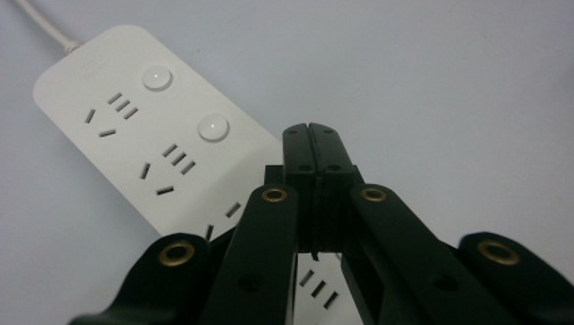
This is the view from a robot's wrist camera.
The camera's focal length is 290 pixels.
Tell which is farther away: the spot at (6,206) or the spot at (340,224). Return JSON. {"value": "spot at (6,206)"}
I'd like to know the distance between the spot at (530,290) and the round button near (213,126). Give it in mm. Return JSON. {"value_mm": 127}
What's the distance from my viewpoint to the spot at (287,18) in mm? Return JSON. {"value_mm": 212}
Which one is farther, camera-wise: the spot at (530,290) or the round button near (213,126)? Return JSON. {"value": "round button near (213,126)"}
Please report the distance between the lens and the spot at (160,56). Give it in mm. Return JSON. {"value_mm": 158}
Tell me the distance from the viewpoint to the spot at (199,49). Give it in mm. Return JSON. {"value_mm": 199}
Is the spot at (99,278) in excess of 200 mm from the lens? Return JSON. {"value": false}
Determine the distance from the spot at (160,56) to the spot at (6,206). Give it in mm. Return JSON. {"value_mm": 115}
